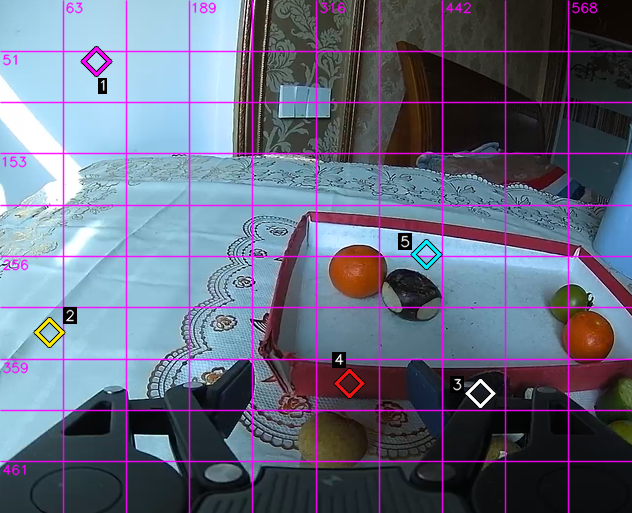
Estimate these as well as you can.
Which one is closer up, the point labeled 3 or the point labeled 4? the point labeled 3
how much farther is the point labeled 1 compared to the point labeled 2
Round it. 0.41 metres
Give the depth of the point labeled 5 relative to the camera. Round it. 0.34 metres
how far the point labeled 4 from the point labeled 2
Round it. 0.21 metres
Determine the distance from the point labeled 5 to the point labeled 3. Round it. 0.27 metres
